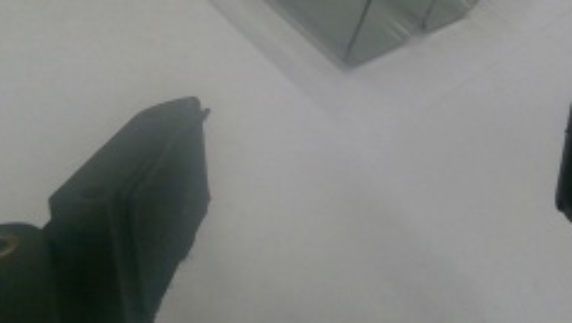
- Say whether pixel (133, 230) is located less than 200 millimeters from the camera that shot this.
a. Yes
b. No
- a
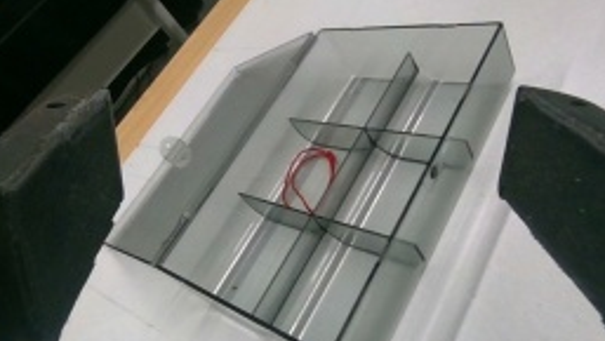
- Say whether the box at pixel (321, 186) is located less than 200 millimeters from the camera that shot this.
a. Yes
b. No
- b
